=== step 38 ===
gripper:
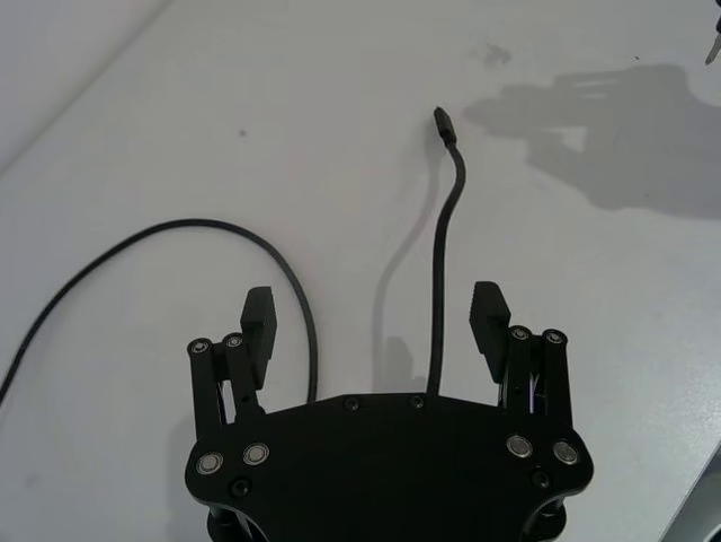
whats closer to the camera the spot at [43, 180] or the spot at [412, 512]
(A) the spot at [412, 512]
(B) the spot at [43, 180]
A
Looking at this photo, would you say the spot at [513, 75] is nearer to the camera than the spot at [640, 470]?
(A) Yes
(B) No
B
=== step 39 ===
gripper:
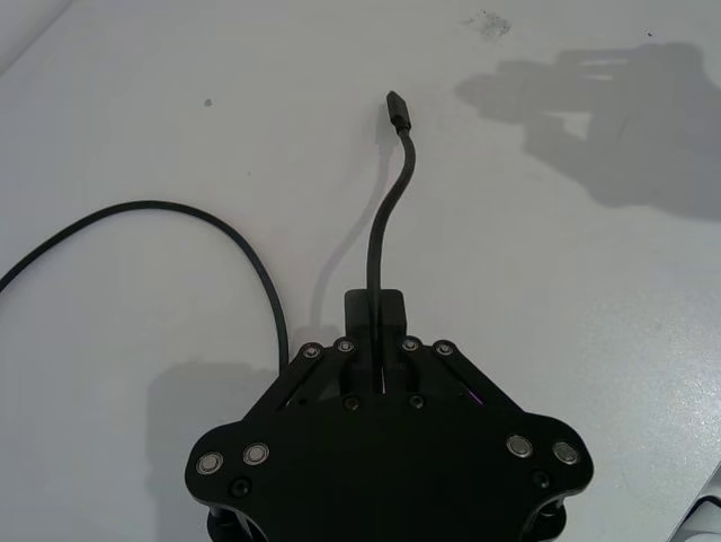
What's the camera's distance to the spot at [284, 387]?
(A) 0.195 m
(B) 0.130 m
B
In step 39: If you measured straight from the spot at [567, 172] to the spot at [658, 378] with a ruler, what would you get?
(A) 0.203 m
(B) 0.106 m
B
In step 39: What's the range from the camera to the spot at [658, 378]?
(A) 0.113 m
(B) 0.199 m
B
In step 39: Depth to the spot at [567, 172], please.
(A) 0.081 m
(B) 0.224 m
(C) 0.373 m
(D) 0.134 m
B
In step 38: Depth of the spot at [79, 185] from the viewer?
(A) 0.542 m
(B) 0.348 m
B
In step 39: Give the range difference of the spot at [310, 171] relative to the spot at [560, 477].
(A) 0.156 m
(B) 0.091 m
A
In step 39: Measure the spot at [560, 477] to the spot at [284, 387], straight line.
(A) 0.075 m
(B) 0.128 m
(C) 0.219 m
A
